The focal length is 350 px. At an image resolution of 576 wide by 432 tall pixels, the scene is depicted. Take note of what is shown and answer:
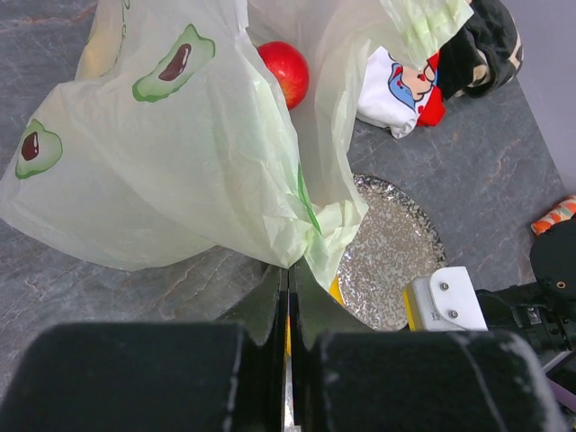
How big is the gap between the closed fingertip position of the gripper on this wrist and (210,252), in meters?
0.26

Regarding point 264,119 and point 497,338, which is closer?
point 497,338

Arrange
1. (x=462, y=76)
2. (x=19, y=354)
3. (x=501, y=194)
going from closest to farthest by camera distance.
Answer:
1. (x=19, y=354)
2. (x=462, y=76)
3. (x=501, y=194)

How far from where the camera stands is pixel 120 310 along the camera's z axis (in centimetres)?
34.1

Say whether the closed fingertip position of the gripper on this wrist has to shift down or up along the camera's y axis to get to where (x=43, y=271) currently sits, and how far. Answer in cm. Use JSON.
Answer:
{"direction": "down", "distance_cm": 3.2}

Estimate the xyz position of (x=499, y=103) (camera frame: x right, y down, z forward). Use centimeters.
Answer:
(41.2, -22.9, 69.9)

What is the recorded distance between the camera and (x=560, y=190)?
0.71 m

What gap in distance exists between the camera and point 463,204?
58.0cm

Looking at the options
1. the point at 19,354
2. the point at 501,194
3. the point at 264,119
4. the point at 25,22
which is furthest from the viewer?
the point at 501,194

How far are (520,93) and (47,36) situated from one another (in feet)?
2.74

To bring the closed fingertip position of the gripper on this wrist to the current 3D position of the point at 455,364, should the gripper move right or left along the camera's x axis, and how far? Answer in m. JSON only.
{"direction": "right", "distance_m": 0.016}

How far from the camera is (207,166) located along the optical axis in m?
0.14

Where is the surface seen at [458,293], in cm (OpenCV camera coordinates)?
(11.6, 5.4, 24.6)

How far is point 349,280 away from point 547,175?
543 mm

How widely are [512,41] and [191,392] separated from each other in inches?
30.74

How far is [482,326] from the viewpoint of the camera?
23.8cm

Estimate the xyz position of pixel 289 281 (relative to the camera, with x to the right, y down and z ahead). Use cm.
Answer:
(-0.1, 2.1, 11.5)

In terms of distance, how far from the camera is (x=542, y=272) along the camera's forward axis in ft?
0.75

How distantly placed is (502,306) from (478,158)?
1.354 ft

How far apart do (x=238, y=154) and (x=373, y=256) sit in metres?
0.37

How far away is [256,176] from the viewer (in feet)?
0.43

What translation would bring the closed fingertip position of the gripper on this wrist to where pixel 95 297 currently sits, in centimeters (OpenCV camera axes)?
(-18.7, 5.8, 18.6)

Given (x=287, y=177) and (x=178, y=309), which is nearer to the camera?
(x=287, y=177)

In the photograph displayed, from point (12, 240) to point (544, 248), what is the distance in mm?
433

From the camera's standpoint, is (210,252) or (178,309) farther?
(210,252)

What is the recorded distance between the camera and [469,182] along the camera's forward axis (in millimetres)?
601

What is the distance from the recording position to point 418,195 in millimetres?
544
